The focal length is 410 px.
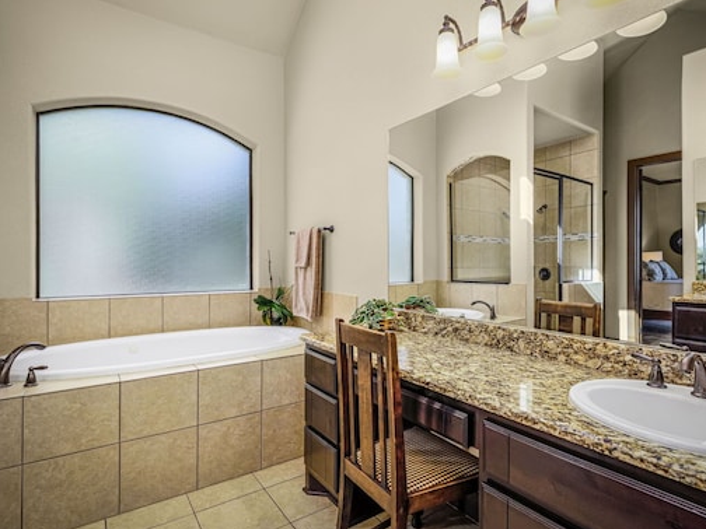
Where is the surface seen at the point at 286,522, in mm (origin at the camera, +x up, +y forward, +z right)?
(-1224, 2007, -309)

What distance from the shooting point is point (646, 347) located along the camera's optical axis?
4.14ft

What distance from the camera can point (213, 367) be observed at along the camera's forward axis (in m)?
2.39

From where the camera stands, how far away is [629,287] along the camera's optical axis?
1.36 meters

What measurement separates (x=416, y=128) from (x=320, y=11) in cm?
163

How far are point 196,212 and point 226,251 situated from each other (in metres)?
0.40

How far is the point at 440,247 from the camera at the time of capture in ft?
7.06

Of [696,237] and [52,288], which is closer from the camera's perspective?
[696,237]

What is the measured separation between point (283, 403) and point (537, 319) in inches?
64.0

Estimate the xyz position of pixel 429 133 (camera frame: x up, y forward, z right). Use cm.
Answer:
(70, 214, 41)

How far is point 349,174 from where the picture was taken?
9.21 ft

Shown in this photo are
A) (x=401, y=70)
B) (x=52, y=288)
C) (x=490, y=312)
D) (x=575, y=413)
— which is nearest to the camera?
(x=575, y=413)

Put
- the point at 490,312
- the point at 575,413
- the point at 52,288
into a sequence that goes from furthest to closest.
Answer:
the point at 52,288 → the point at 490,312 → the point at 575,413

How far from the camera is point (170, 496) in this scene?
2.26m

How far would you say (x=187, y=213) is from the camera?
3.47 metres

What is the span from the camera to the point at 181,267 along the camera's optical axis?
3.43 metres

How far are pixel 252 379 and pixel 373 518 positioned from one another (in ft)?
3.27

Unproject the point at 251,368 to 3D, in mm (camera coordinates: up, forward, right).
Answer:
(-611, 2478, -590)

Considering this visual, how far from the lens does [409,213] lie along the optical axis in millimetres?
2308

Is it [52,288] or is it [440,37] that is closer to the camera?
[440,37]

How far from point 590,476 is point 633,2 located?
4.71ft

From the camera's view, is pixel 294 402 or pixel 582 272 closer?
pixel 582 272

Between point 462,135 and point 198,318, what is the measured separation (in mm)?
2519
